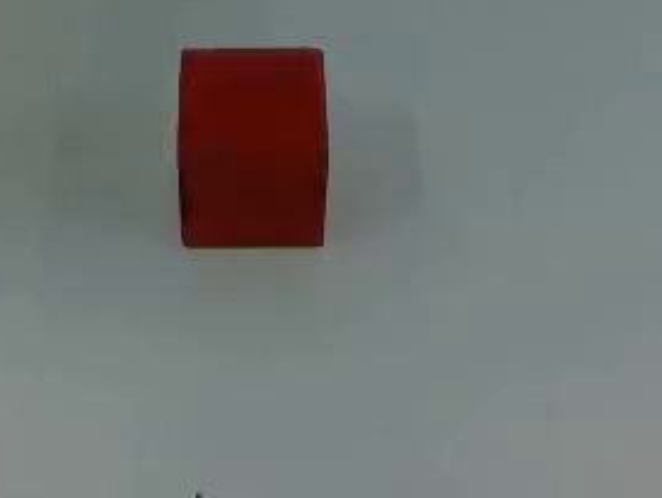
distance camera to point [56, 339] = 18.5 inches
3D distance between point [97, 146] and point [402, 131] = 4.4 inches
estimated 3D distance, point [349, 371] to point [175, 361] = 2.2 inches
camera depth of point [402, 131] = 21.4 inches
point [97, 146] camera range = 21.0 inches
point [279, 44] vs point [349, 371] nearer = point [349, 371]
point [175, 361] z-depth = 18.3 inches
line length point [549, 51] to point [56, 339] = 8.9 inches
